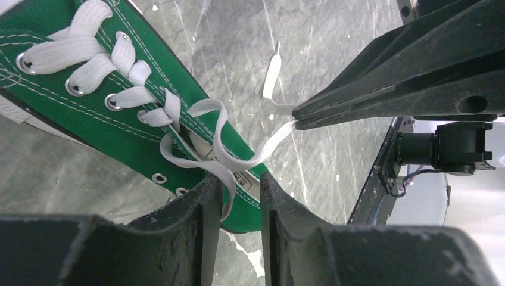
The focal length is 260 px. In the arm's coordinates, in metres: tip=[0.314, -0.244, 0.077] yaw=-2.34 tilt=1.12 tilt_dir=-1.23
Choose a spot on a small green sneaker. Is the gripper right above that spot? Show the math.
Small green sneaker: pixel (97, 83)
Spot straight below the gripper: (181, 169)
Error right in the image ≈ -0.071 m
Error up in the image ≈ 0.044 m
Image right, in the arm's axes = (cos(yaw), sin(yaw)) = (cos(-2.34), sin(-2.34)) = (-0.696, -0.718)
Image up, in the arm's axes = (-sin(yaw), cos(yaw)) = (0.718, -0.696)
Move = error right × image right + error up × image up = -0.071 × (-0.696, -0.718) + 0.044 × (0.718, -0.696) = (0.081, 0.020) m
New position = tip + move = (0.314, -0.244) + (0.081, 0.020) = (0.395, -0.224) m
Length of the move = √(0.081² + 0.020²) = 0.083 m
Lined up (within 0.02 m)? 0.083 ≥ 0.02, so no
